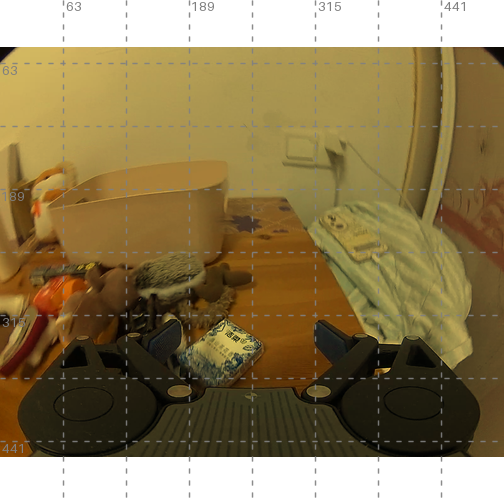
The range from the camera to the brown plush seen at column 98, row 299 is 18.4 centimeters.
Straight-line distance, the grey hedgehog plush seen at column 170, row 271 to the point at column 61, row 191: 38.1 centimeters.
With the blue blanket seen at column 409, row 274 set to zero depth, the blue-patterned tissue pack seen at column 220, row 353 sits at -12.0 centimeters.
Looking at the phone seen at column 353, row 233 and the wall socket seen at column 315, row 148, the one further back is the wall socket.
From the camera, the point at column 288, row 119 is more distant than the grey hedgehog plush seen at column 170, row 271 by 24.1 centimeters.
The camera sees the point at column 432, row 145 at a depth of 48.4 centimeters.
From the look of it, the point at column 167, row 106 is 43.0 centimeters from the camera.
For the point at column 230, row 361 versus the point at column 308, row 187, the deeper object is the point at column 308, row 187.
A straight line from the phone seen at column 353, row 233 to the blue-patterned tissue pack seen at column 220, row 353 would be 35.5 centimeters long.
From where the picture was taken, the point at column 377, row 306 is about 33.8 centimeters away.
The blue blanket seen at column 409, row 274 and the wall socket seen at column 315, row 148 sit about 38.1 centimeters from each other.
